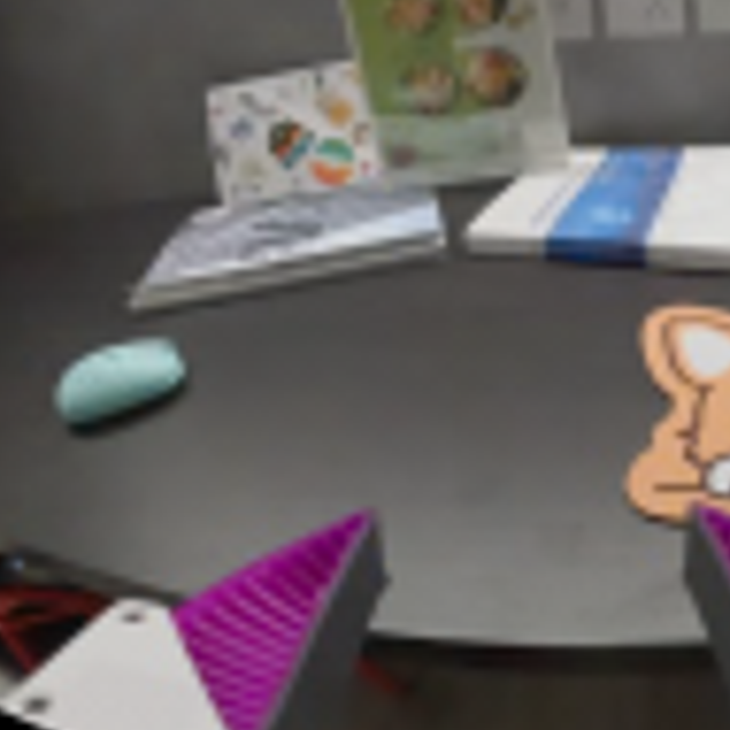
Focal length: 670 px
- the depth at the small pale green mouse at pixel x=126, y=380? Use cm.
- 46.2 cm.
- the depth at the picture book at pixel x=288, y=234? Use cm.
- 67.2 cm.
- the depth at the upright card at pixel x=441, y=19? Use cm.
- 61.0 cm.
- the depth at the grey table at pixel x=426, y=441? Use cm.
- 37.9 cm.
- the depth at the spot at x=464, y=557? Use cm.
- 30.2 cm.
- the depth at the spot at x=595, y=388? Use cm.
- 38.1 cm.
